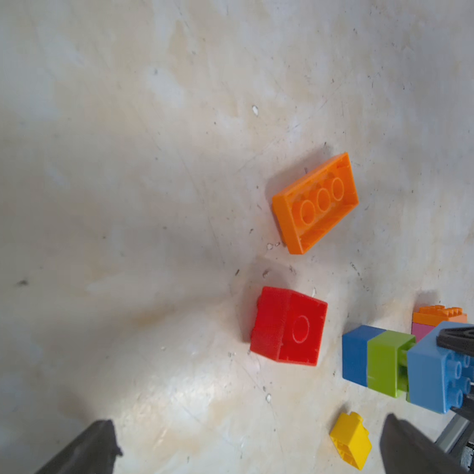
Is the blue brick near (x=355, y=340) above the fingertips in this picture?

Yes.

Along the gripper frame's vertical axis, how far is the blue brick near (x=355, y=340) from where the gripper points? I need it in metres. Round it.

It's 0.04 m down in the gripper's frame.

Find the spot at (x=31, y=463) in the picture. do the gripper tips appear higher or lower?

In the picture, the gripper tips appear higher than the spot at (x=31, y=463).

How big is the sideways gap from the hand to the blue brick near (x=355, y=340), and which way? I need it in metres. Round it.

That's 0.08 m to the right.

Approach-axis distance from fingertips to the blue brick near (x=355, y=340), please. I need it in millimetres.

That'd be 92 mm.

